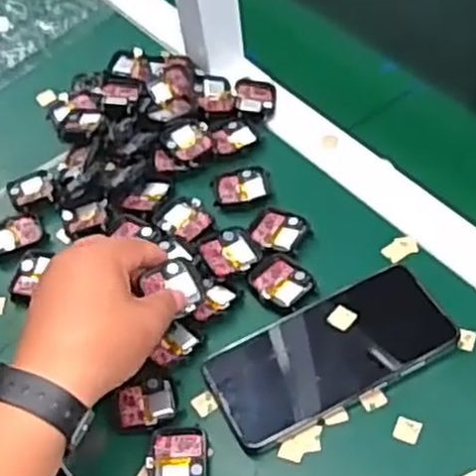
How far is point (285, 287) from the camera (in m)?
0.544
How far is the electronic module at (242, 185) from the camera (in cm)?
60.3
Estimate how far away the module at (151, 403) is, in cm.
50.2
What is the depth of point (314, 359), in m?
0.505
